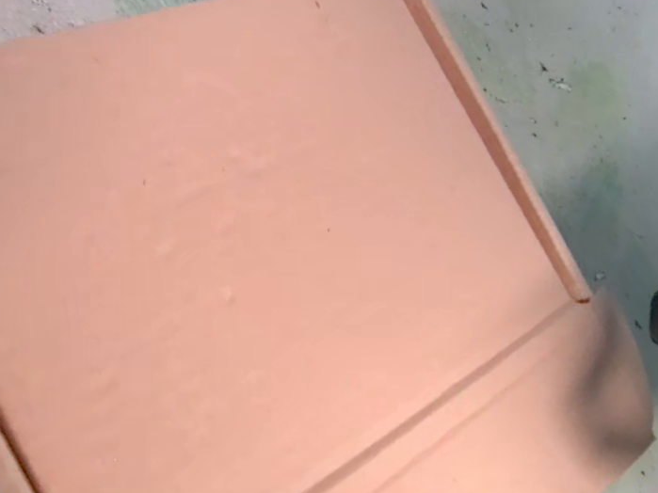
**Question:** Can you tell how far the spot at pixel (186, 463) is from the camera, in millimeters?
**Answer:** 108 millimeters

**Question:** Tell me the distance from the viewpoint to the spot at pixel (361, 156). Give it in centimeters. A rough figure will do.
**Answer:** 16 centimeters

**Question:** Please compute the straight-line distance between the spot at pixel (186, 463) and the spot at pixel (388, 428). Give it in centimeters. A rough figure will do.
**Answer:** 5 centimeters

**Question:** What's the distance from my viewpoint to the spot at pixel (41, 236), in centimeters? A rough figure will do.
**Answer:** 11 centimeters

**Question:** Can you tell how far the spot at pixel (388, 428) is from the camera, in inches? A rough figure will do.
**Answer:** 5 inches

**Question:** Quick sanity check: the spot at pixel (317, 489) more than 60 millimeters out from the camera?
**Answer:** yes

